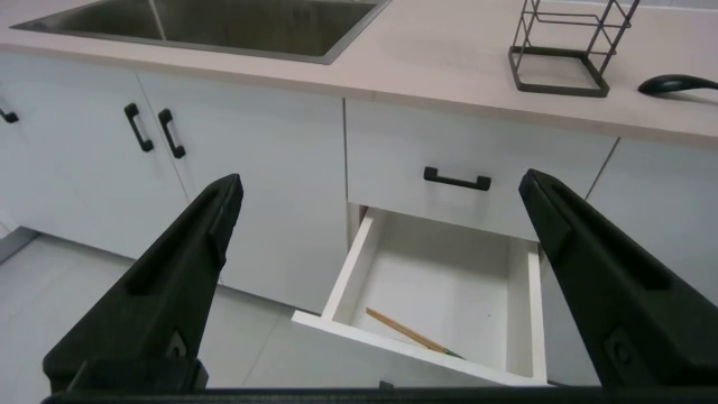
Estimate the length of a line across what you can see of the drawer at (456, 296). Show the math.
Physical size ≈ 33.8 cm
Edges: (330, 298), (539, 295)
Size in the image = √((539 - 330)² + (298 - 295)²) = 209 px
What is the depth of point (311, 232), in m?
0.77
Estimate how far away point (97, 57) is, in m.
0.63
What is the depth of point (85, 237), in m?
1.09
